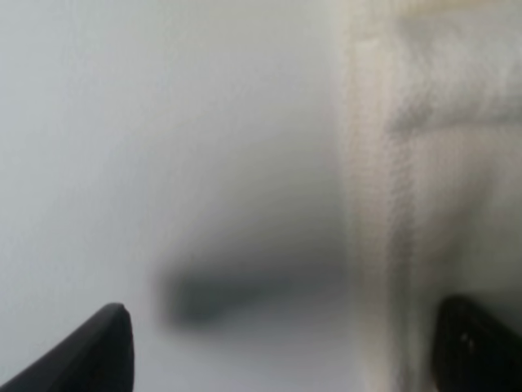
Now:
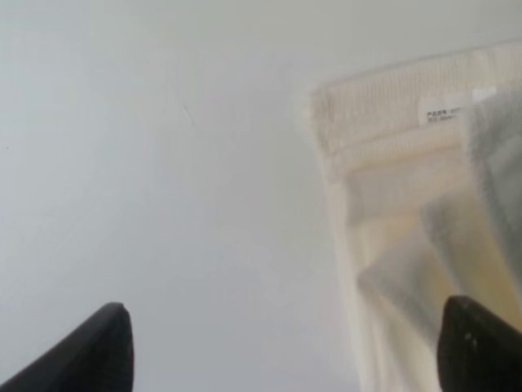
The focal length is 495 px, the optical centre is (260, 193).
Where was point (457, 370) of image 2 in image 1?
on the gripper
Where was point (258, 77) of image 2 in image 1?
out of view
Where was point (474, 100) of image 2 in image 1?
out of view
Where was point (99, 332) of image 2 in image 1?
on the gripper
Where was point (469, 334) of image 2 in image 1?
on the gripper
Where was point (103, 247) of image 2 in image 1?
out of view
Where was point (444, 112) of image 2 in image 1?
out of view
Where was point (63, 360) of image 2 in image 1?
on the gripper
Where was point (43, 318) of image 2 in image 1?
out of view
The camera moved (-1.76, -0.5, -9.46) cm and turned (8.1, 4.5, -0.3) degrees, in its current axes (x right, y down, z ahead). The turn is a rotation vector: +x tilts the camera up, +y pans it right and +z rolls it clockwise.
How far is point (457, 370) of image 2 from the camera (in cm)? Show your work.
Match in image 1: it moves with the camera, so can't triangulate
Depth ≈ 9.8 cm
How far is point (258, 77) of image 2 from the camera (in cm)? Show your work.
Match in image 1: out of view, so can't triangulate
Depth ≈ 18.8 cm
